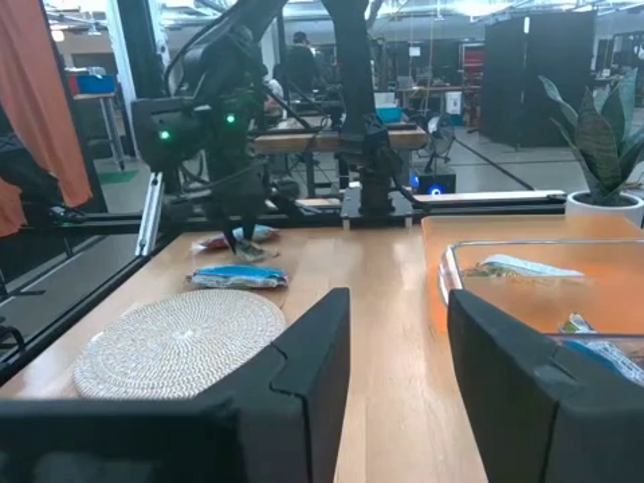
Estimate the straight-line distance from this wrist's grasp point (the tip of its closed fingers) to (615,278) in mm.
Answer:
360

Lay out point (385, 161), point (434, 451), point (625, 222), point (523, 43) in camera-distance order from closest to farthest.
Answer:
point (434, 451) < point (625, 222) < point (385, 161) < point (523, 43)

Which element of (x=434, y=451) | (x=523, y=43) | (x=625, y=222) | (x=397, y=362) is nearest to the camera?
(x=434, y=451)

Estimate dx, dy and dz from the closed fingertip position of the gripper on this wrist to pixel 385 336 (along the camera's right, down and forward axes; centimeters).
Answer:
(4.3, 7.5, 32.1)

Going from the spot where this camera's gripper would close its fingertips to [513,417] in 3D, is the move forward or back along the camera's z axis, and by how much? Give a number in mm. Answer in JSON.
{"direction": "back", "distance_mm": 39}

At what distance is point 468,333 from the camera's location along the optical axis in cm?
8.7

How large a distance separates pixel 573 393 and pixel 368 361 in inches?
13.74

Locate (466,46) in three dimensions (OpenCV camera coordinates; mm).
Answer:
(1400, -1892, 4092)

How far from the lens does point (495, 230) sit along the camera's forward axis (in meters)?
0.604

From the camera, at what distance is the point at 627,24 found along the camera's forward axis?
3.645 meters

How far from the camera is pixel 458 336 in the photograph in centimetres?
9.4

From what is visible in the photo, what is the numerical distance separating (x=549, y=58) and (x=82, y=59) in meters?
4.144

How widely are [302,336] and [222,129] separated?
0.511m

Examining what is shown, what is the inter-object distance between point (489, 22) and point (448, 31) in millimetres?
416

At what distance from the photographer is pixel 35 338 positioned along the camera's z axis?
473mm

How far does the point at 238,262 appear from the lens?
2.070 feet

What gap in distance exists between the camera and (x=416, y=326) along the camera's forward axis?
0.440 metres

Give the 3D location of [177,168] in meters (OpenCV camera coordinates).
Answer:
(-0.176, -0.090, 0.556)

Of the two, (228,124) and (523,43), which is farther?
(523,43)

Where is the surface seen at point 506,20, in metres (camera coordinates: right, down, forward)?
(1.727, -2.066, 3.908)

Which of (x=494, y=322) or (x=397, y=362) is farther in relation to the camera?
(x=397, y=362)

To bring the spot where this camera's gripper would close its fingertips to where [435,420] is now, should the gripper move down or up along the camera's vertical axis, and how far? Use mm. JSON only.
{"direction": "down", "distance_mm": 116}

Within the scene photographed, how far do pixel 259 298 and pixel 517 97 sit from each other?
4227mm

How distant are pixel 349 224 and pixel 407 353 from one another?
0.356 m

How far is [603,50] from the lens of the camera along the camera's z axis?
3.775 meters

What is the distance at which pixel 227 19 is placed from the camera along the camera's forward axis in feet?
1.756

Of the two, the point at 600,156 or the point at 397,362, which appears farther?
the point at 600,156
